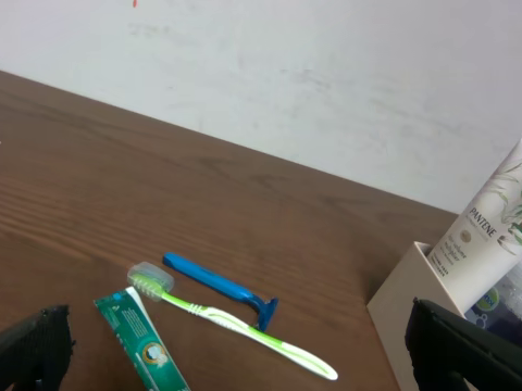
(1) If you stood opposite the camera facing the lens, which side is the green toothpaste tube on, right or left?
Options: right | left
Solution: right
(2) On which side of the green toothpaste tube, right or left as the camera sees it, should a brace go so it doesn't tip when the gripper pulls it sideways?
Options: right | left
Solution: right
